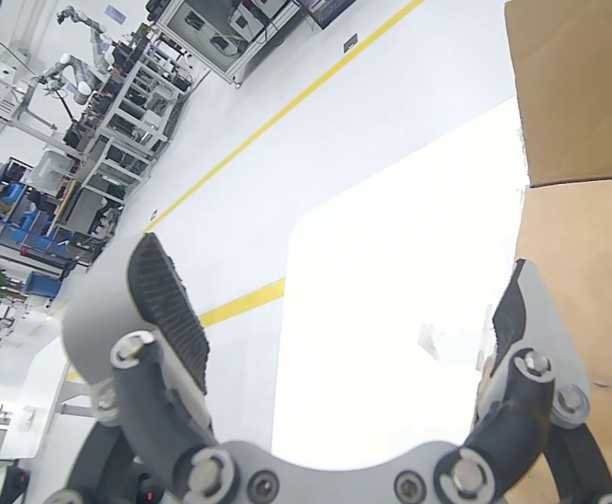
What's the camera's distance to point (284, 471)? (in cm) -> 6.3cm
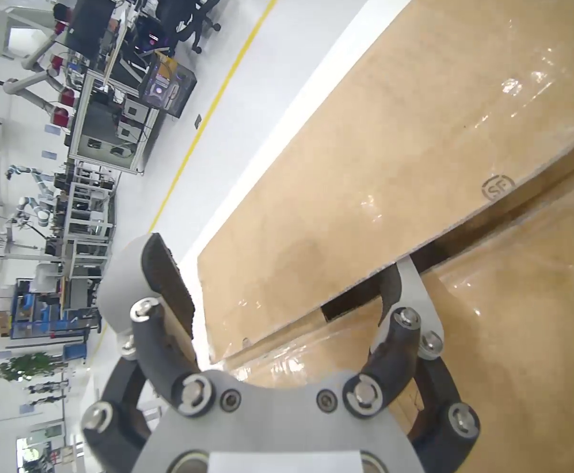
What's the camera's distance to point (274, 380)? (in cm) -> 15.0cm
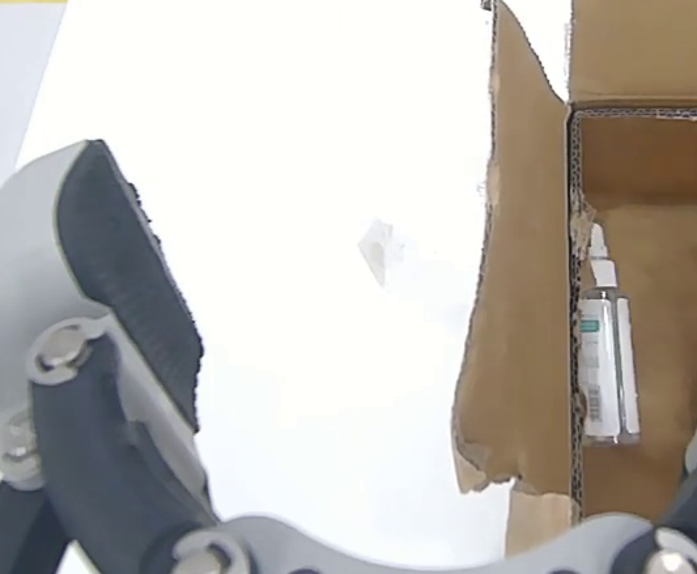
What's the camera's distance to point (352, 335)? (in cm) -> 47.6cm
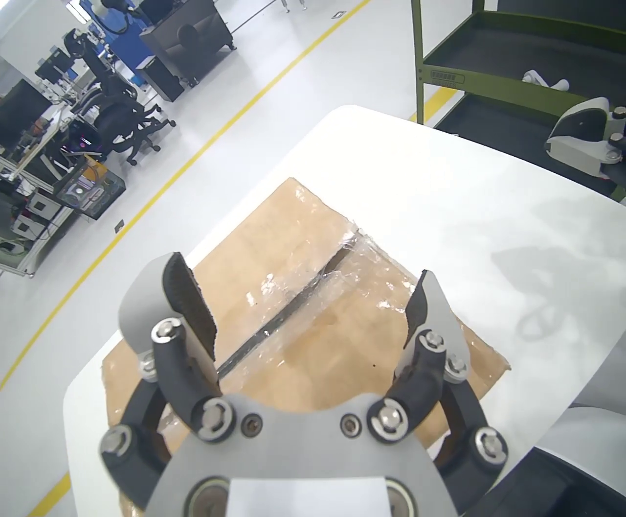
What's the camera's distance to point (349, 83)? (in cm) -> 157.5cm
